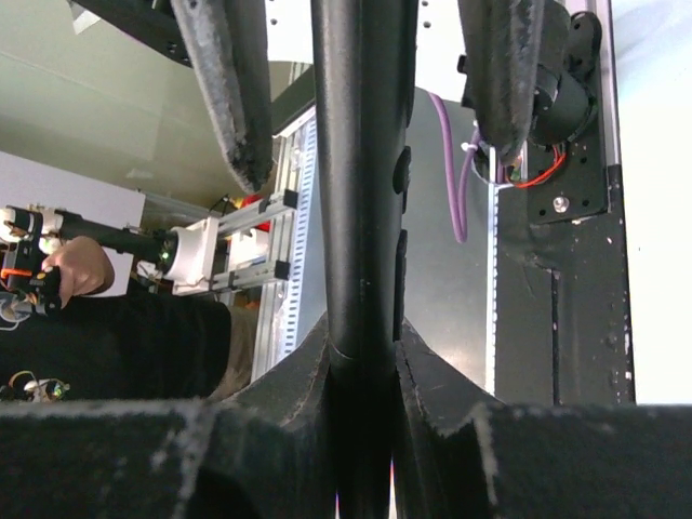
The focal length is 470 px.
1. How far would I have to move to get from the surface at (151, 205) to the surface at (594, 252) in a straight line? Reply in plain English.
Somewhere around 213.7 cm.
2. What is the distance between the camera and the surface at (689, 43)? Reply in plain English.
Around 36.1 cm.
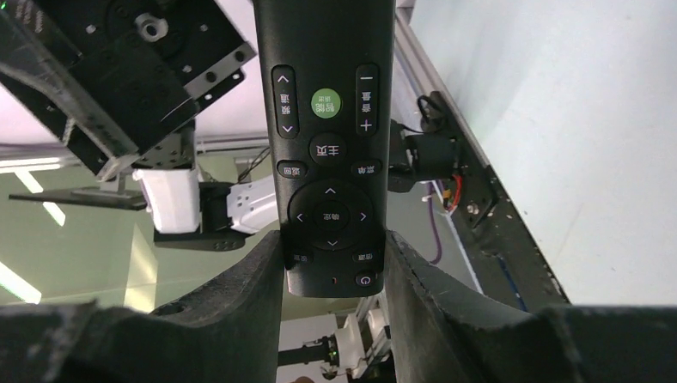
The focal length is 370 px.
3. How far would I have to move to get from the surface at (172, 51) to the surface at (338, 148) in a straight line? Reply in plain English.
Somewhere around 13.6 cm.
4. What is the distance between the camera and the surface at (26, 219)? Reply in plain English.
Around 151.6 cm.
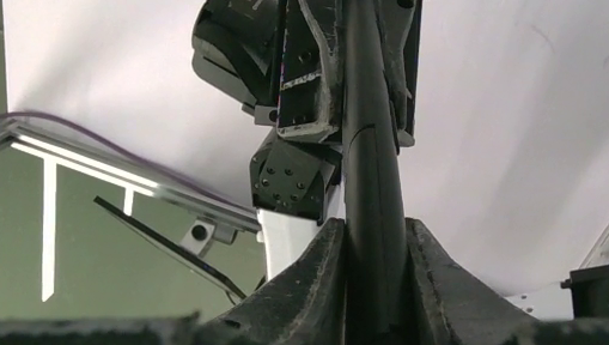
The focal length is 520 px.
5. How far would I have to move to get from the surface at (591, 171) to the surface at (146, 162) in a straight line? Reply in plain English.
Somewhere around 68.0 cm.
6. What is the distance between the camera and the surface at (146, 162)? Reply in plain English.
Around 86.9 cm.
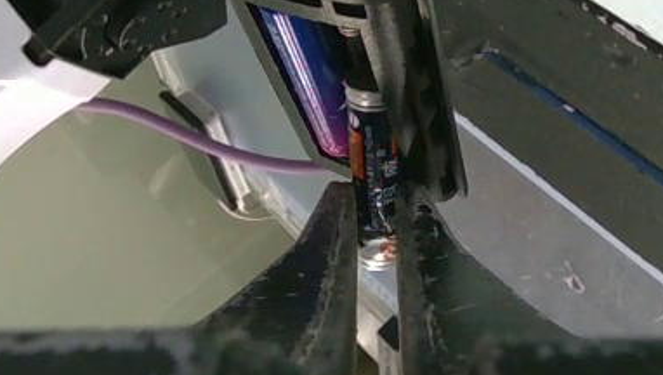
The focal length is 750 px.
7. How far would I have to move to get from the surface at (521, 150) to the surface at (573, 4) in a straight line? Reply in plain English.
Somewhere around 10.5 cm.
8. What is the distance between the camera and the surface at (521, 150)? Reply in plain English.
Around 37.1 cm.
